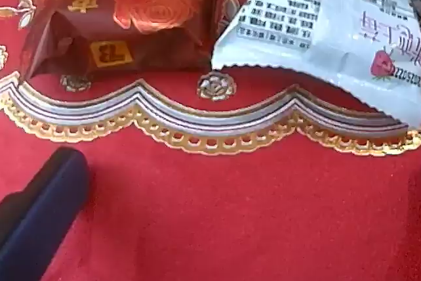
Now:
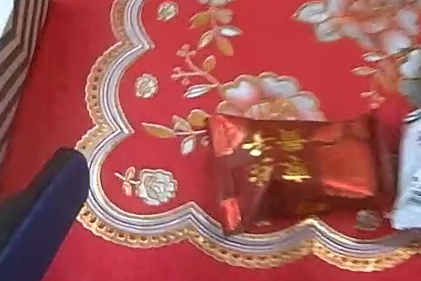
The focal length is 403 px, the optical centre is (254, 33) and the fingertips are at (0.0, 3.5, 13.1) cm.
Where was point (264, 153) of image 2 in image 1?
out of view
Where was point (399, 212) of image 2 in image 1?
[227, 49]
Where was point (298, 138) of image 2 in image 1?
out of view
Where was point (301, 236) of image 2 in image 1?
[123, 104]
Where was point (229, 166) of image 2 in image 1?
[38, 21]
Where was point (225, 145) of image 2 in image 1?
[41, 2]
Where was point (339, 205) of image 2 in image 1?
[165, 59]
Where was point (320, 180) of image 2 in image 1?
[112, 11]
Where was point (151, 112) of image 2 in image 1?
out of view
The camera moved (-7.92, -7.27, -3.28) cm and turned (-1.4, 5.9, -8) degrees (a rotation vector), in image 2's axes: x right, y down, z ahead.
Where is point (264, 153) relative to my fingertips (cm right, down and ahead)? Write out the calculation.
In image 1: out of view, so can't triangulate
Depth by eye: about 14.9 cm
Right of the camera: about 0.4 cm
Down from the camera: about 4.6 cm
Offset = (right, down, depth) - fingertips = (0.4, 4.6, 14.9) - (0.0, 3.5, 13.1) = (0.4, 1.1, 1.8) cm
Between the fingers? maybe
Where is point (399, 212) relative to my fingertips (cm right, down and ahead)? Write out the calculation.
In image 1: (227, 49)
Lens distortion: too large to triangulate
Depth by eye: about 14.4 cm
Right of the camera: about 5.9 cm
Down from the camera: about 7.2 cm
Offset = (right, down, depth) - fingertips = (5.9, 7.2, 14.4) - (0.0, 3.5, 13.1) = (5.9, 3.7, 1.3) cm
Between the fingers? no
